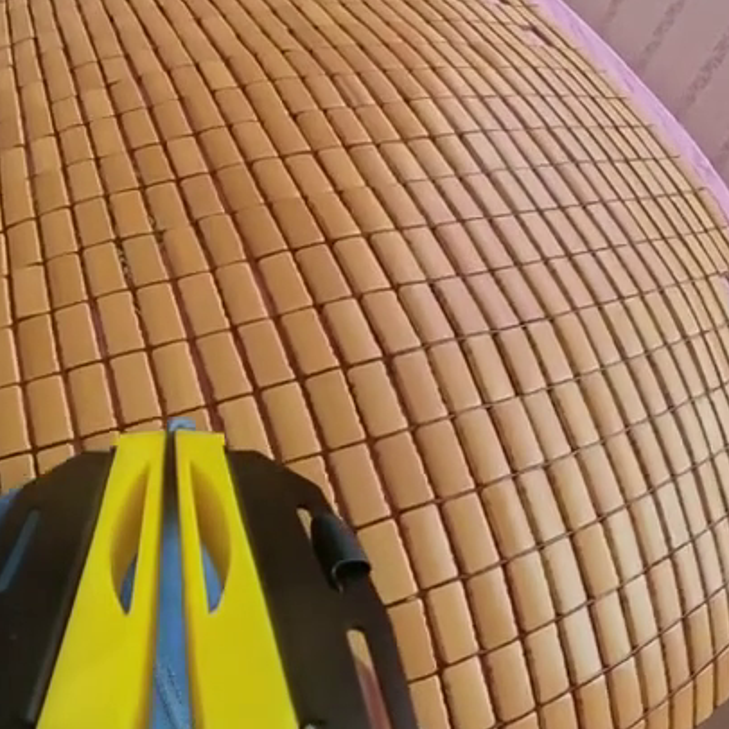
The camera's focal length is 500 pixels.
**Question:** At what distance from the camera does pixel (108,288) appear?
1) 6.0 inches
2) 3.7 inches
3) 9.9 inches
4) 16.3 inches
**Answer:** 3)

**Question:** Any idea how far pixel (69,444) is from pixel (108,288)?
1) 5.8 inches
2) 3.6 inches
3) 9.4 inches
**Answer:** 2)

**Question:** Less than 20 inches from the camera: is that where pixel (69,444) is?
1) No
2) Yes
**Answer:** 2)

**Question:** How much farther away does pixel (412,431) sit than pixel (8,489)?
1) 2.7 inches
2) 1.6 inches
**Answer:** 1)

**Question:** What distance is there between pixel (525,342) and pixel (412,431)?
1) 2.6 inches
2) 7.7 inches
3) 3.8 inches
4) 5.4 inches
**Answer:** 3)

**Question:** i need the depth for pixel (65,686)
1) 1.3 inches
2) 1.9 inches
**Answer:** 2)

